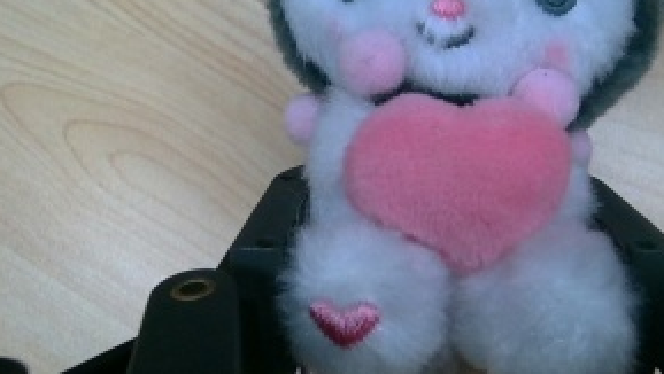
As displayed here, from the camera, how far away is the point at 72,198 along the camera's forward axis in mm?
190

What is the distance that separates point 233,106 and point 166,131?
0.084 feet

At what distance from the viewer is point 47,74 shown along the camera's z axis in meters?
0.199

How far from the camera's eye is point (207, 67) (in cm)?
19.1

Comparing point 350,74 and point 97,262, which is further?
point 97,262

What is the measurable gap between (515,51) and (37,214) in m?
0.183

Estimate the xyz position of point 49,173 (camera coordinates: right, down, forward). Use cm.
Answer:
(-10.1, -0.5, 19.3)

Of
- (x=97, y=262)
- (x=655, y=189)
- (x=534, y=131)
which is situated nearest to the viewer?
(x=534, y=131)

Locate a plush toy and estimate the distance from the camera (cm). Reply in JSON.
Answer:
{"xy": [458, 152], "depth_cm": 5.7}

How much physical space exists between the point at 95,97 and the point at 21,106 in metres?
0.028

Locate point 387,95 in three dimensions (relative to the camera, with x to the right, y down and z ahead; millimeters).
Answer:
(7, -12, 66)

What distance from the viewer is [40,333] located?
0.184 meters

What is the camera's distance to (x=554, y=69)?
0.061 metres

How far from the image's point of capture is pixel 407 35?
6.4cm

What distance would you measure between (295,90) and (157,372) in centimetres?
14.1

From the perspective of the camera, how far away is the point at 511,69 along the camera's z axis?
62 millimetres

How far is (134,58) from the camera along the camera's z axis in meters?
0.196

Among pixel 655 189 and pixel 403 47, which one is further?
pixel 655 189
